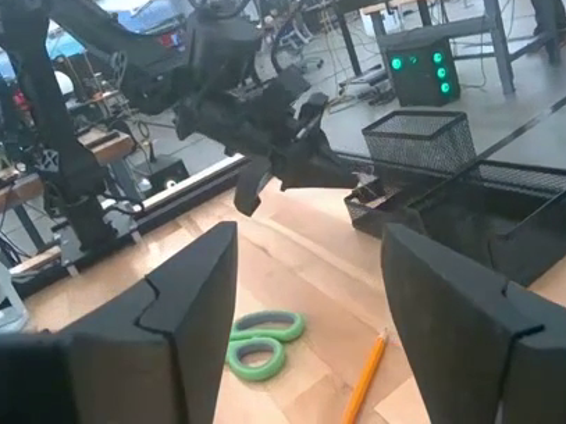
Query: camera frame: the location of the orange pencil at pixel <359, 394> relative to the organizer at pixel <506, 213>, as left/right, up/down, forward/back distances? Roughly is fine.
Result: Left: 16cm / down: 11cm / back: 13cm.
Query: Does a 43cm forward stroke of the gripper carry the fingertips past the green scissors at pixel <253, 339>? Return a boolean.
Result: True
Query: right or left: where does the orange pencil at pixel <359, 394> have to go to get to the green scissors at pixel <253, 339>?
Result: Left.
